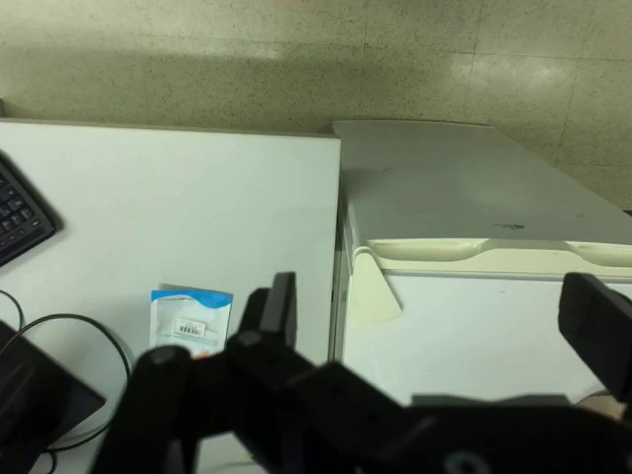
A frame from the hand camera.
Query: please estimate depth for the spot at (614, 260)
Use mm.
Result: 629 mm
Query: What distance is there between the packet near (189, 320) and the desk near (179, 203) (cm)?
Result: 21.7 cm
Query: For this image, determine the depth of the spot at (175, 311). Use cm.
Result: 86.1 cm
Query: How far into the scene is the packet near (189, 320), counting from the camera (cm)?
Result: 86.8 cm
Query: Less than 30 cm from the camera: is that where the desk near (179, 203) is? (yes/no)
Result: No
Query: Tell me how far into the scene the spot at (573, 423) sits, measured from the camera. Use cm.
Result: 9.0 cm
